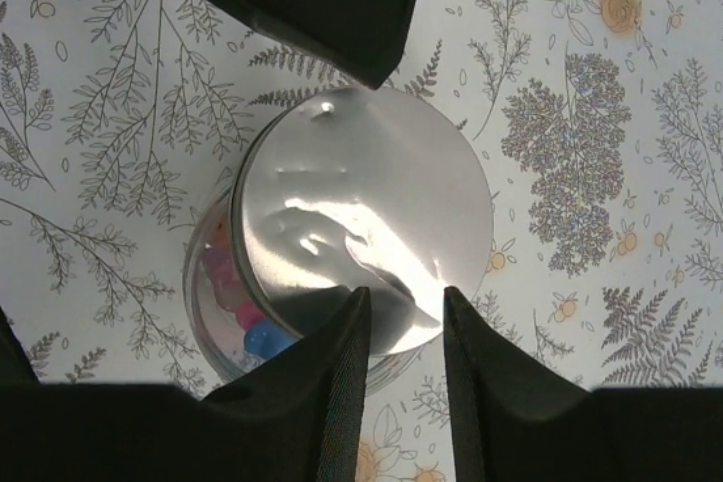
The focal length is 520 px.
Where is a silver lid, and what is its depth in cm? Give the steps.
Location: (362, 189)
Edges: (236, 184), (488, 249)
Size in pixels = √((488 − 236)² + (249 − 184)²) = 260 px
Physical size ≈ 8.3 cm
Distance = focal length × physical size ÷ size in pixels = 520 × 8.3 ÷ 260 = 16.6 cm
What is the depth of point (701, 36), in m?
0.324
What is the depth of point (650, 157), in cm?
32.4
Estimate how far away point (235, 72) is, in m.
0.236
